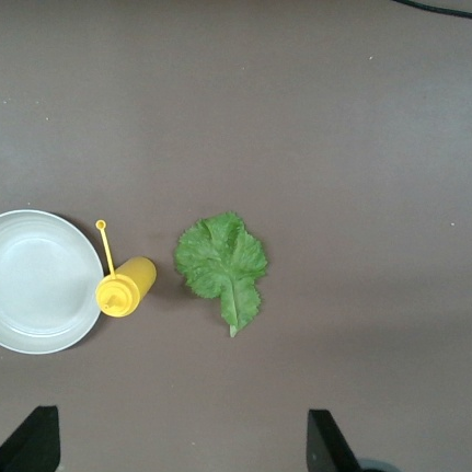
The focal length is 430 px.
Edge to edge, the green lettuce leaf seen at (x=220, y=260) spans 5.5 in.
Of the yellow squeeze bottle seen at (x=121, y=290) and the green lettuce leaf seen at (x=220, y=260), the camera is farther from the green lettuce leaf.
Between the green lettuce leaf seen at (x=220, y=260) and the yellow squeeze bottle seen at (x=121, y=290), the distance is 6.7 in.
